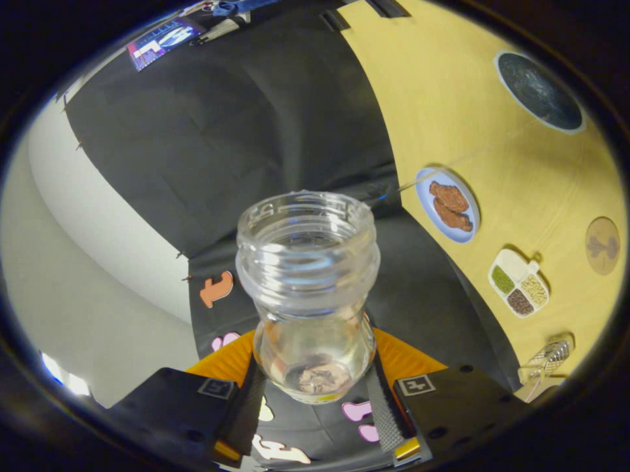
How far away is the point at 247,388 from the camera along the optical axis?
0.070 m

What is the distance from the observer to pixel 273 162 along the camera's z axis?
905 millimetres

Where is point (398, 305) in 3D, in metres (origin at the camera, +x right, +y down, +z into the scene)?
(0.276, 0.263, 0.637)

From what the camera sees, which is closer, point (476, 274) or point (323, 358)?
point (323, 358)

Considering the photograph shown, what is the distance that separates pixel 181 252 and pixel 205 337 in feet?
2.109

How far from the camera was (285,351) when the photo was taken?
0.304 ft

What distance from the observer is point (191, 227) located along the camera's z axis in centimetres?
108.0

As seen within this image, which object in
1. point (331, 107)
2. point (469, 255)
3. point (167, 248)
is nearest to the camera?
point (469, 255)

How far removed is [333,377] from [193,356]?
2.243 metres

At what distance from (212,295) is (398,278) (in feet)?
3.140

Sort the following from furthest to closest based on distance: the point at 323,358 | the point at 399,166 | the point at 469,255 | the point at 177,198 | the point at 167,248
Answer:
the point at 167,248, the point at 177,198, the point at 399,166, the point at 469,255, the point at 323,358

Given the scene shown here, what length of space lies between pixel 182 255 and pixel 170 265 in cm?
16.8

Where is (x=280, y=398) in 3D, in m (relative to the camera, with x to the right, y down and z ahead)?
(-0.142, 0.729, 0.596)

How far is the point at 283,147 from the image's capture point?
856mm

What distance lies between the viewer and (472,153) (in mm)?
247

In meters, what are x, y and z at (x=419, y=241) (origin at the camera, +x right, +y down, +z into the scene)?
(0.376, 0.020, 0.717)

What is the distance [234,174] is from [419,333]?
1036 millimetres

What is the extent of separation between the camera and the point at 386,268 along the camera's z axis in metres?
0.726

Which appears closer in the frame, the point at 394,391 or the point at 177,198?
the point at 394,391

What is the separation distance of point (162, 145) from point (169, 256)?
898mm

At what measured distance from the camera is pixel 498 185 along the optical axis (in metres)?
0.230

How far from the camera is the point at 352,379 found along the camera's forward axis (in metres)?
0.090
